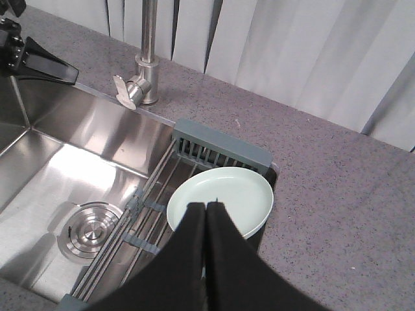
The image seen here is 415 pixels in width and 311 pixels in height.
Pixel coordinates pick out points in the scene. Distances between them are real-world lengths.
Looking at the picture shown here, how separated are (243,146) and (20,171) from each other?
0.494m

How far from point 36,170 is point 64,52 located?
26.7cm

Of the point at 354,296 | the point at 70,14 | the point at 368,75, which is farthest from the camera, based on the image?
the point at 70,14

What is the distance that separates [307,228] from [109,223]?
15.55 inches

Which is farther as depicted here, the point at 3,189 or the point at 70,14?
the point at 70,14

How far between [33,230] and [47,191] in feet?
0.283

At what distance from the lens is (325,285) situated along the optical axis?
45.6 cm

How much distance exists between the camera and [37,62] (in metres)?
0.403

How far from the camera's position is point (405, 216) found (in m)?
0.562

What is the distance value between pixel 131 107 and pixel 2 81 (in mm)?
296

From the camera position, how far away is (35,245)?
0.621m

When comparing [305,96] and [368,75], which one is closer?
[368,75]

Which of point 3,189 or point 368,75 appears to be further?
point 3,189

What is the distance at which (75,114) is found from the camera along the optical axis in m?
0.688

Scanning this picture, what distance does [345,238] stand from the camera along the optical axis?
1.676 feet

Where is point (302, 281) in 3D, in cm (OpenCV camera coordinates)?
(13.3, 19.2, 45.4)

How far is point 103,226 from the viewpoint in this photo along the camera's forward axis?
665 millimetres

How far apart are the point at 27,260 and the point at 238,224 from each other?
40.2cm

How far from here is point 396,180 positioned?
61.3 cm

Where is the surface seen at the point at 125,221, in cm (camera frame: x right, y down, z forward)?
(-13.0, 11.8, 49.9)

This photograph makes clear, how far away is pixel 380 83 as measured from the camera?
0.594 m

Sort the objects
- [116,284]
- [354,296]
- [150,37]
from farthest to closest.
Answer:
1. [150,37]
2. [116,284]
3. [354,296]

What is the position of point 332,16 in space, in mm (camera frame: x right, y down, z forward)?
(210, -220, 545)
